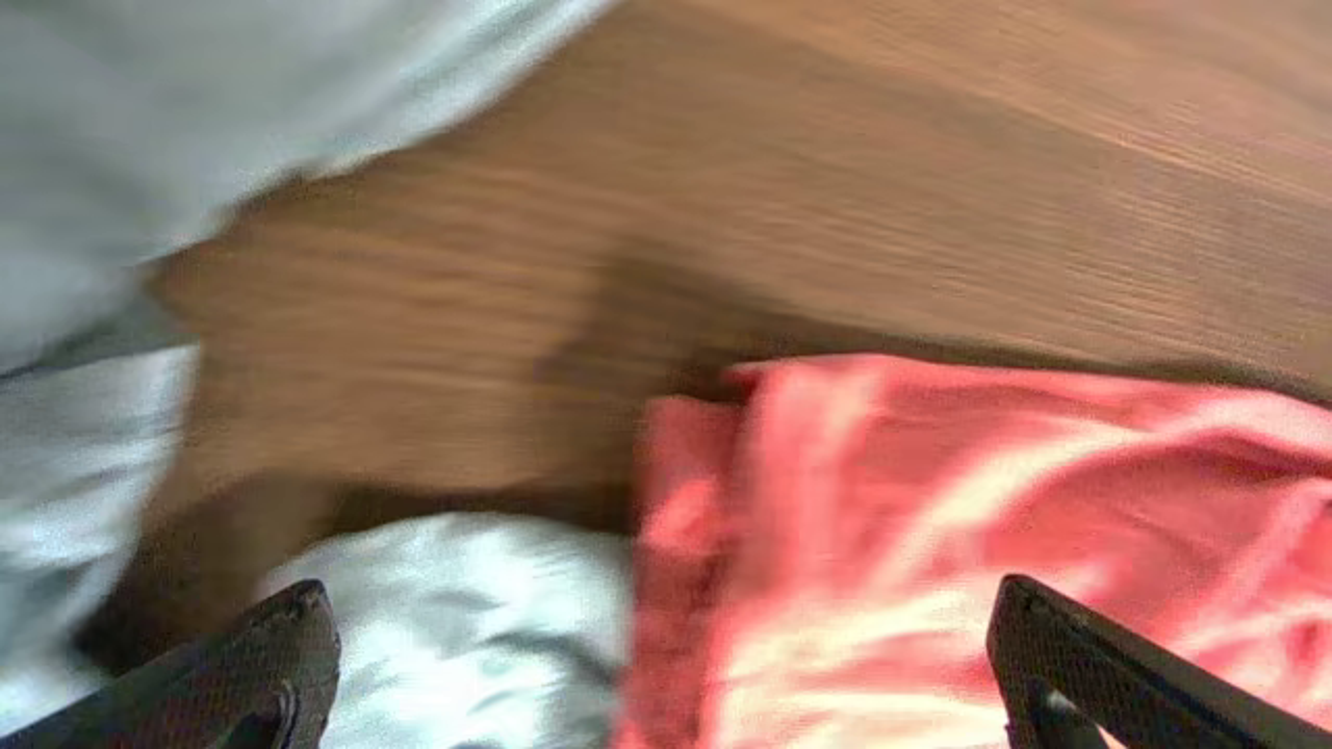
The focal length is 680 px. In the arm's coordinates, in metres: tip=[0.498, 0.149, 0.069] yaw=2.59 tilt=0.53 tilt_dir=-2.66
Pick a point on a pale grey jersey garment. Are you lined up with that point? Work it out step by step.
Pale grey jersey garment: pixel (483, 600)
Spot straight below the gripper: (574, 508)
Gap right in the image: about -0.022 m
Gap up in the image: about -0.018 m
Image right, in the arm's axes = (cos(yaw), sin(yaw)) = (cos(2.59), sin(2.59)) = (-0.852, 0.524)
Image up, in the arm's axes = (-sin(yaw), cos(yaw)) = (-0.524, -0.852)
Move = gap right * image right + gap up * image up = -0.022 * (-0.852, 0.524) + (-0.018) * (-0.524, -0.852) = (0.028, 0.004) m
New position = tip + move = (0.498, 0.149) + (0.028, 0.004) = (0.526, 0.153) m
Distance to move = sqrt(0.028^2 + 0.004^2) = 0.028 m
Lined up (within 0.02 m)? 0.028 >= 0.02, so no
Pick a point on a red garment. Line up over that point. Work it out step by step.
Red garment: pixel (900, 479)
Spot straight below the gripper: (574, 508)
Gap right in the image: about 0.076 m
Gap up in the image: about 0.008 m
Image right, in the arm's axes = (cos(yaw), sin(yaw)) = (cos(2.59), sin(2.59)) = (-0.852, 0.524)
Image up, in the arm's axes = (-sin(yaw), cos(yaw)) = (-0.524, -0.852)
Move = gap right * image right + gap up * image up = 0.076 * (-0.852, 0.524) + 0.008 * (-0.524, -0.852) = (-0.069, 0.033) m
New position = tip + move = (0.498, 0.149) + (-0.069, 0.033) = (0.429, 0.182) m
Distance to move = sqrt((-0.069)^2 + 0.033^2) = 0.076 m
Lined up before the move (within 0.02 m)? 0.076 >= 0.02, so no
